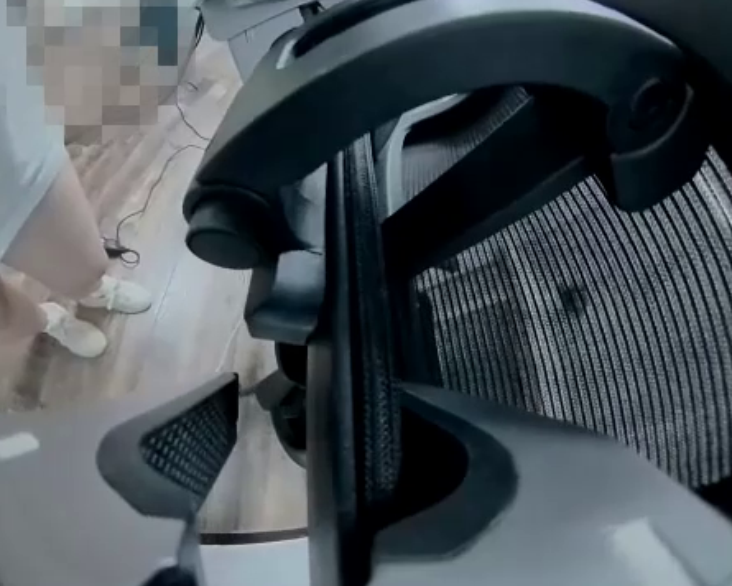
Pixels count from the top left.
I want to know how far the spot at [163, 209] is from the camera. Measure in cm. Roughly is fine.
Approximately 89 cm.

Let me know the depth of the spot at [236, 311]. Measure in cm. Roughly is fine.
Approximately 106 cm.

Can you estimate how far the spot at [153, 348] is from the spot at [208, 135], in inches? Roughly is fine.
Approximately 51 in.

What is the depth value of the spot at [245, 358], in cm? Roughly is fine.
Approximately 104 cm.

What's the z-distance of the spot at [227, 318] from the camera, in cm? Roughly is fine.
Approximately 102 cm.

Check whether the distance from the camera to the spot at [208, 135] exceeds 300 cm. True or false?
False.

